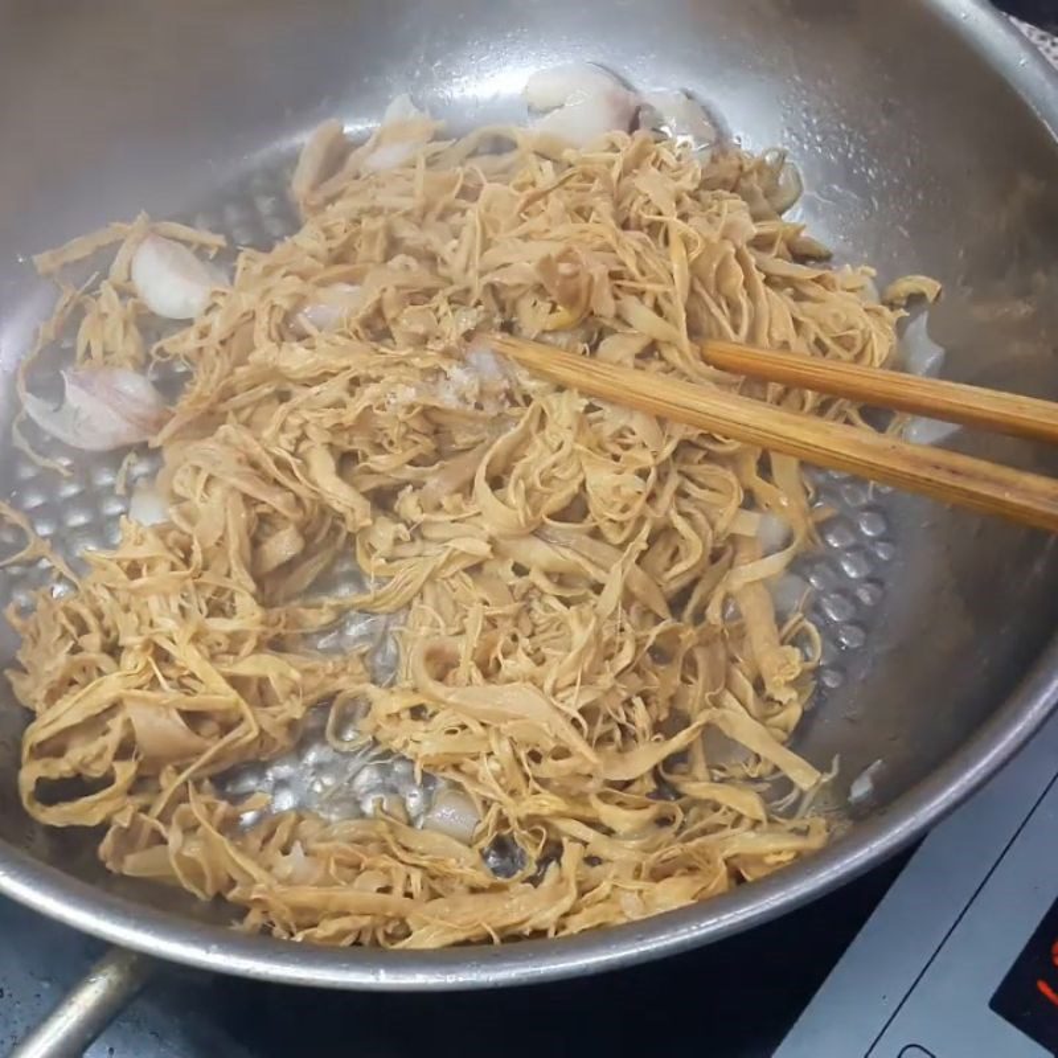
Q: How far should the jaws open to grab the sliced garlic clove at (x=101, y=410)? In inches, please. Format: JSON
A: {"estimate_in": 0.7}
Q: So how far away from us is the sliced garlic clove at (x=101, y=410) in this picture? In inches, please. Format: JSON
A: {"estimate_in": 16.0}
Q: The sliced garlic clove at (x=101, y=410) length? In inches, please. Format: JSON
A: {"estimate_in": 1.2}
